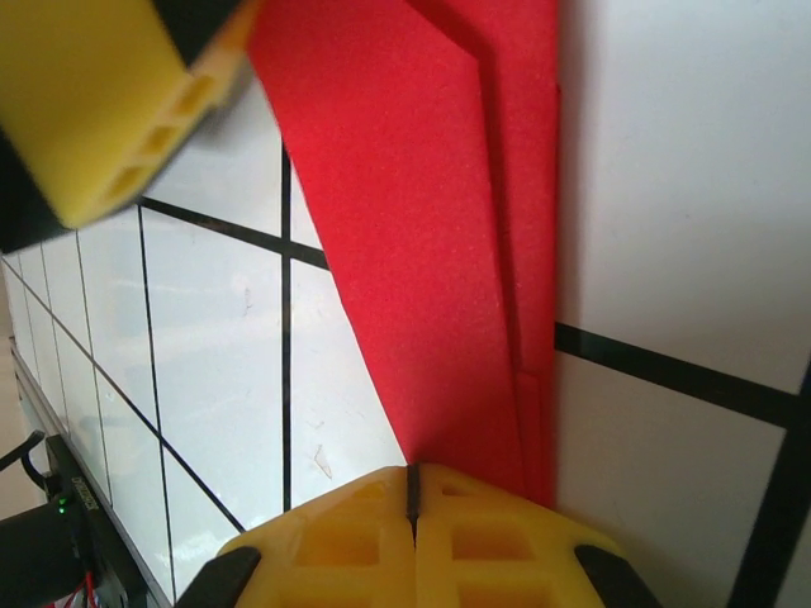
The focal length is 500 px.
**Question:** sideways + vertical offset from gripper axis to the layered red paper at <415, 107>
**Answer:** 0.001 metres to the left and 0.066 metres up

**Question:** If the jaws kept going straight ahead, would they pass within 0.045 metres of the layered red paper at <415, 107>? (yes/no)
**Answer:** no

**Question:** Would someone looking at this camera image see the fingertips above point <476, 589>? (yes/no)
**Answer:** yes

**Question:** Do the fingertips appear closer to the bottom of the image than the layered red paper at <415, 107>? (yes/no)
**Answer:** yes

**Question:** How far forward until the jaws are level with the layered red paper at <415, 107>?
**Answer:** 0.013 metres

